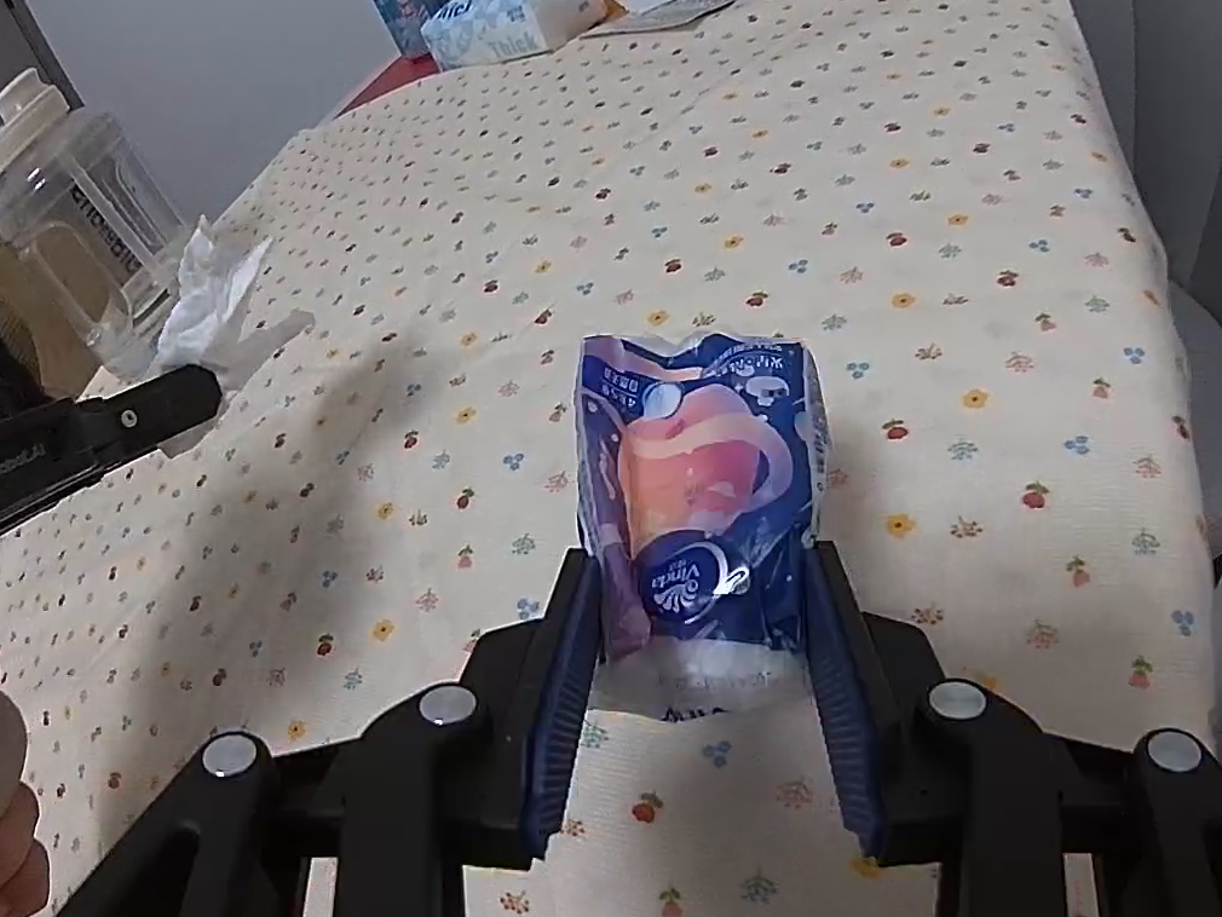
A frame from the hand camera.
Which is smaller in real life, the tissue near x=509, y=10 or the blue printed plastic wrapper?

The blue printed plastic wrapper

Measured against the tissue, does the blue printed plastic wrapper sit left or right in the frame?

Right

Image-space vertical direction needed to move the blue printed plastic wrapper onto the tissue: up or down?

Up

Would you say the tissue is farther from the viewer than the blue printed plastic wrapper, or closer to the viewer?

Farther

